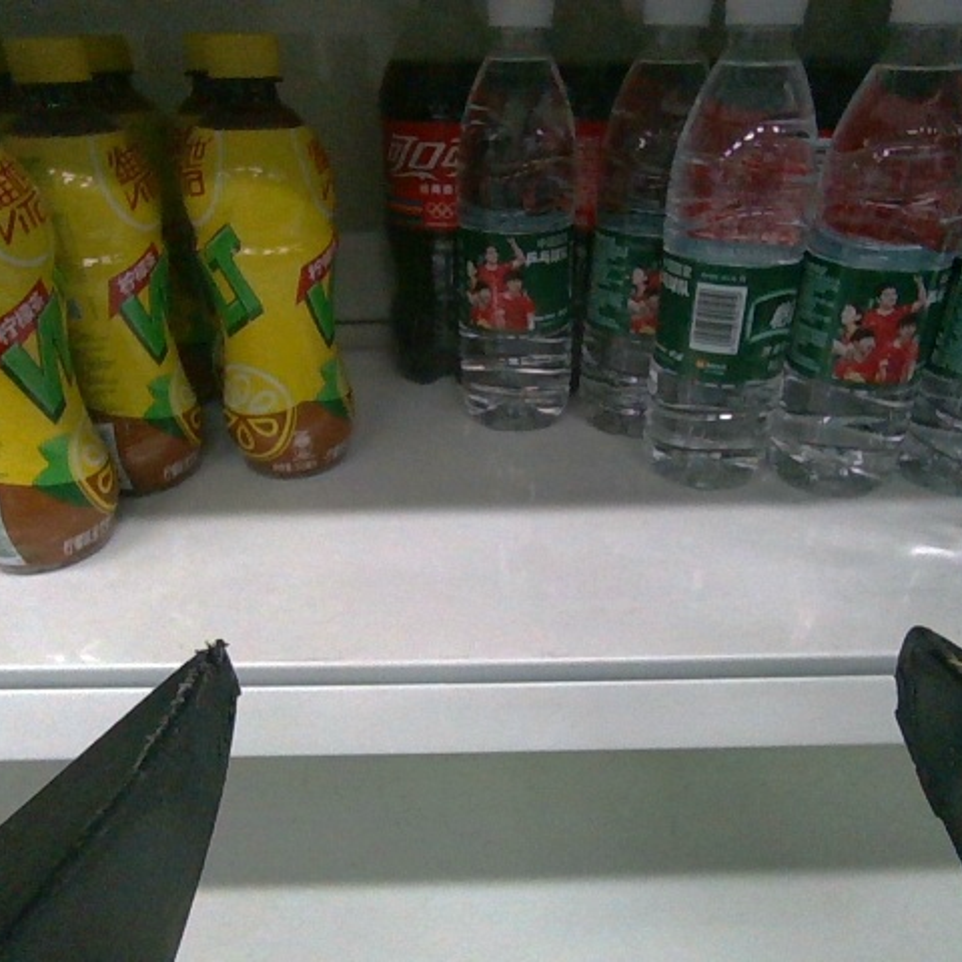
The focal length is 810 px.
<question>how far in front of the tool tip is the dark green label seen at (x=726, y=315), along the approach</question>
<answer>roughly 27.5 cm</answer>
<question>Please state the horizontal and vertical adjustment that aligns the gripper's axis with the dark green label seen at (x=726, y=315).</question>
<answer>right 9.9 cm, down 4.1 cm</answer>
